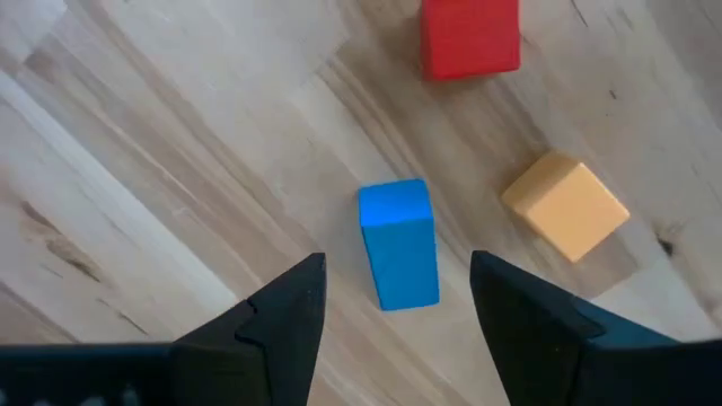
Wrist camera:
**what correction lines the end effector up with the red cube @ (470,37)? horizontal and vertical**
25 mm right / 65 mm up

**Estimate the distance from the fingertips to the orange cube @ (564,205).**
approximately 74 mm

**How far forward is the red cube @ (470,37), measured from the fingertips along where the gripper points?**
approximately 42 mm

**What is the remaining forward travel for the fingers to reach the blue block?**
approximately 44 mm

